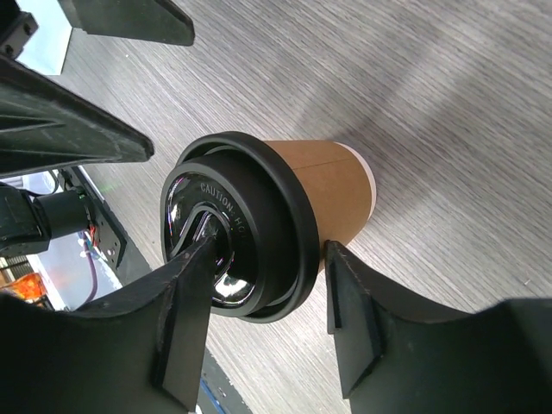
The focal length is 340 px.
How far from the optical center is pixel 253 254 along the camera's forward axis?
127 millimetres

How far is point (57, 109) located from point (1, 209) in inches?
14.54

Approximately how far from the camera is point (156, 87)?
0.318 meters

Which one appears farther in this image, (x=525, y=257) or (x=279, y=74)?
(x=279, y=74)

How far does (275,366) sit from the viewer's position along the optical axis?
1.027 ft

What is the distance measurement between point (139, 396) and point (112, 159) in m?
0.118

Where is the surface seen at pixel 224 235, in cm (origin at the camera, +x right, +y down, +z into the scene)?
(-2.1, 1.1, 13.5)

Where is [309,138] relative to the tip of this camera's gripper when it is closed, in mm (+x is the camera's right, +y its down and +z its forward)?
(24, -63, 72)

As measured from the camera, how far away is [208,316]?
119mm

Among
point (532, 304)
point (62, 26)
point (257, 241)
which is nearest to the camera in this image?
point (532, 304)

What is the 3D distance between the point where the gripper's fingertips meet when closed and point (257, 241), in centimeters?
2.8

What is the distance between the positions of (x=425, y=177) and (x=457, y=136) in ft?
0.085

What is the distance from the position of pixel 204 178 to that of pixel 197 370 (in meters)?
0.070

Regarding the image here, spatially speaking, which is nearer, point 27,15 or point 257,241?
point 257,241

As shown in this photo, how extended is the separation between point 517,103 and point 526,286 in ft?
0.285

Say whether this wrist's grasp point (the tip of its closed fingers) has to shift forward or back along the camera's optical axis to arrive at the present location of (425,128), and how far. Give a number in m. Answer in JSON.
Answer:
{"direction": "forward", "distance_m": 0.024}

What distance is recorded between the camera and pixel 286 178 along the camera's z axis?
131 millimetres

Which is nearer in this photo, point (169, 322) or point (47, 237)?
point (169, 322)

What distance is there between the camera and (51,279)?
0.807m

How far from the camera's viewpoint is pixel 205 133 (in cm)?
28.9

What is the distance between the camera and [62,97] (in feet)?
0.422

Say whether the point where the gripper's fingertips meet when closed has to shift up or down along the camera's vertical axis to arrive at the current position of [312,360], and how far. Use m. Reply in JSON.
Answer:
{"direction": "down", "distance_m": 0.110}

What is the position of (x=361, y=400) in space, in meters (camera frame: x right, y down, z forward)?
(0.021, 0.048, 0.083)

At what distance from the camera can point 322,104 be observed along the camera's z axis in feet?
0.685

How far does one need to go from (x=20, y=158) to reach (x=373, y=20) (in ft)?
0.603

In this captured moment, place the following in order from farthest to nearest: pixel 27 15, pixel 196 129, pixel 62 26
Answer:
pixel 62 26 > pixel 196 129 > pixel 27 15

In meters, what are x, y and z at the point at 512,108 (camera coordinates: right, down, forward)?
(0.104, -0.043, 0.148)
